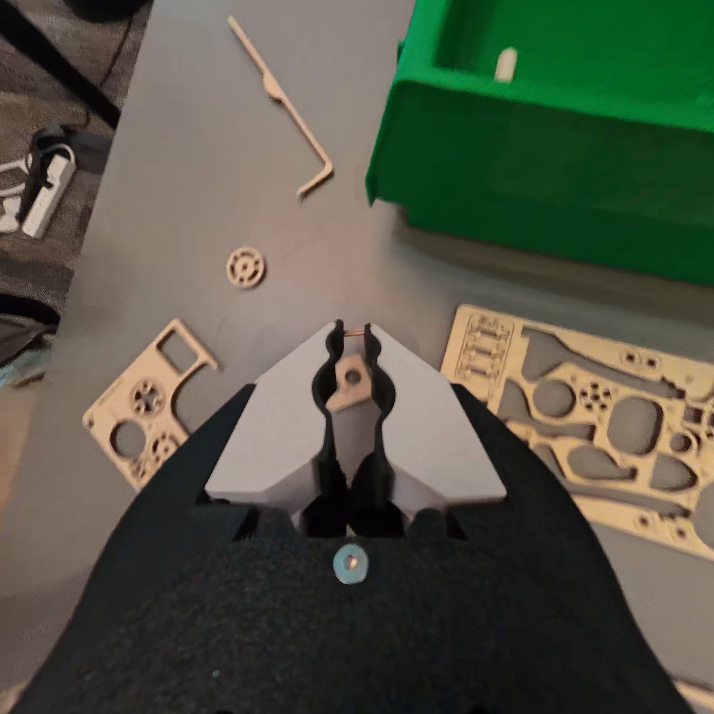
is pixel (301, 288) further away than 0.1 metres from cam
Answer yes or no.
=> Yes.
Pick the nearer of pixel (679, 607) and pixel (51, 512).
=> The closer one is pixel (679, 607).
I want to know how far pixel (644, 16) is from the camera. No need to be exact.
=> Approximately 0.16 metres.
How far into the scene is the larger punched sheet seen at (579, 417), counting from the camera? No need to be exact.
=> Its depth is about 0.15 metres.
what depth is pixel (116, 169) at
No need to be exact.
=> About 0.20 metres.
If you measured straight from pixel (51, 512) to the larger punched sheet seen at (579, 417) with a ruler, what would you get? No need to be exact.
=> Roughly 0.32 metres.
